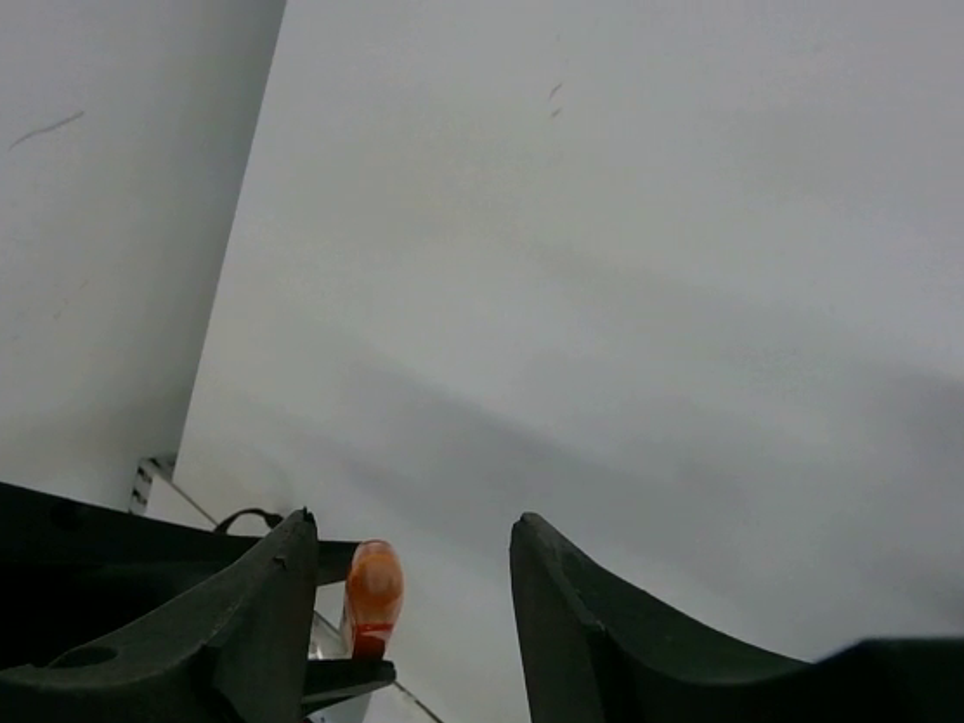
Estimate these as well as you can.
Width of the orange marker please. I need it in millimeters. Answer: approximately 13mm
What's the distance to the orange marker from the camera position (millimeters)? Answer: approximately 148mm
